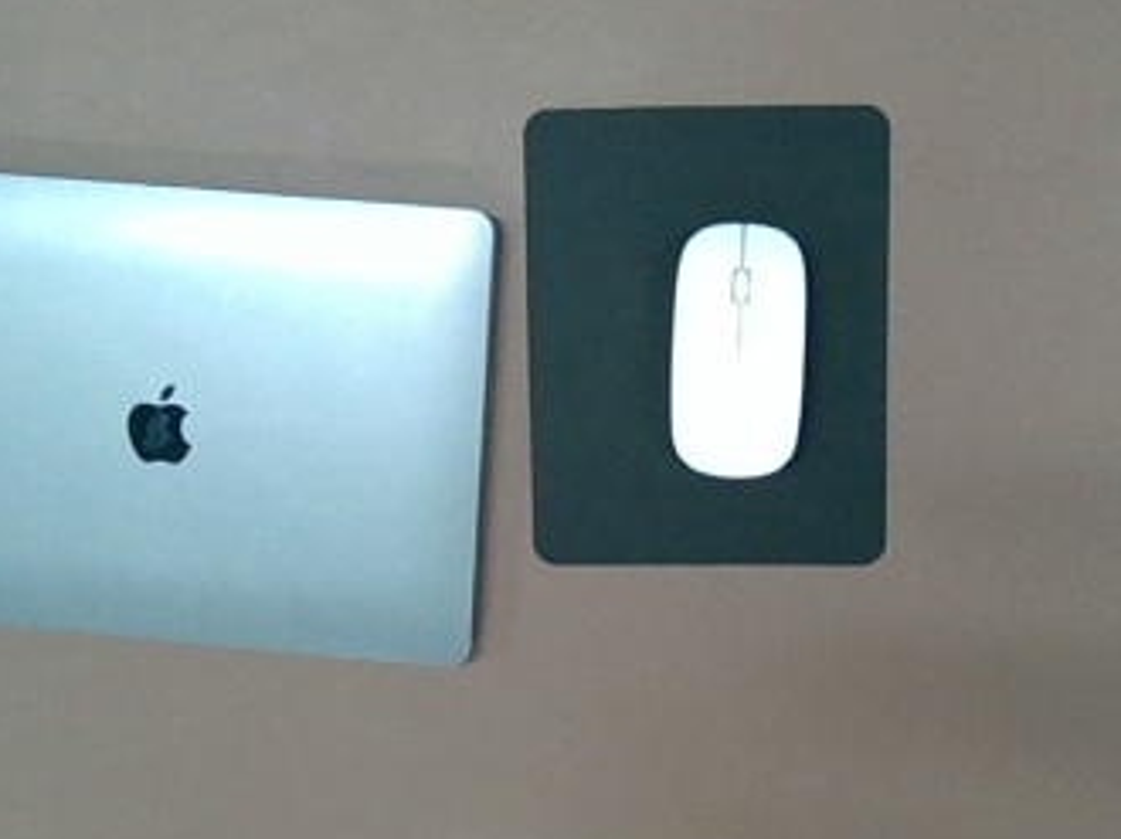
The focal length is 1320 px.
Could you tell me the width of the mouse at (742,351)? Measure in millimetres.
61

How long is the mouse at (742,351)? Measure in millimetres.
113

The closed silver laptop at (164,456) is how far from the camera? Measure in millimetres.
611

